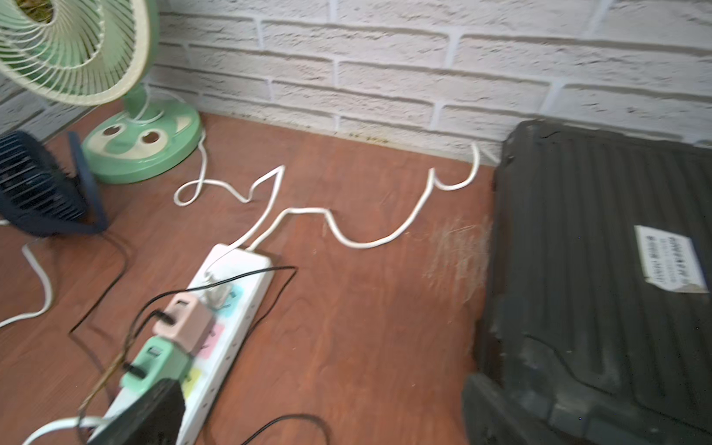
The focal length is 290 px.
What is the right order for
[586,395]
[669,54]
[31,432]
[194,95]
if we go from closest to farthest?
1. [586,395]
2. [31,432]
3. [669,54]
4. [194,95]

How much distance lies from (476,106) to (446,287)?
274 mm

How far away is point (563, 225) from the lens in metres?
0.316

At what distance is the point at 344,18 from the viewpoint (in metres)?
0.429

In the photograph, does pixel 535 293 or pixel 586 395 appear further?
pixel 535 293

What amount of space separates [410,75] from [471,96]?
95 millimetres

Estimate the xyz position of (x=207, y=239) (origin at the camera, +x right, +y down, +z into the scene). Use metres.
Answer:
(-0.209, 0.023, 0.392)

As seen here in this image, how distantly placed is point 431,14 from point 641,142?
0.305 m

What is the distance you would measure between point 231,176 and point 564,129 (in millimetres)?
487

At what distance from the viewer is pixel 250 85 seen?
524mm

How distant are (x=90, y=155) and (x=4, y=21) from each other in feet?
0.637

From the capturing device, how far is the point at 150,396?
0.257 ft

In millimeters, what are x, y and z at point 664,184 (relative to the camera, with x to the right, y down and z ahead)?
(331, -38, 353)

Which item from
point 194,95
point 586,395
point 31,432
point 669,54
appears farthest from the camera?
point 194,95

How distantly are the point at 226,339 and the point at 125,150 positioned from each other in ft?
1.351

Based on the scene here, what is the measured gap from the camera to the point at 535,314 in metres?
0.256

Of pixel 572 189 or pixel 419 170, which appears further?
pixel 419 170

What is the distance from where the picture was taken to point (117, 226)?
41.1cm

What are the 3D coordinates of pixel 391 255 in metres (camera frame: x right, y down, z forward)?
(0.041, 0.039, 0.368)

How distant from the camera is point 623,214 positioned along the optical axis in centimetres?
32.6

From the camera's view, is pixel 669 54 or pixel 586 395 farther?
pixel 669 54

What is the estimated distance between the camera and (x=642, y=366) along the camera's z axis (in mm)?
230

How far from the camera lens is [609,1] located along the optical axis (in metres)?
0.359
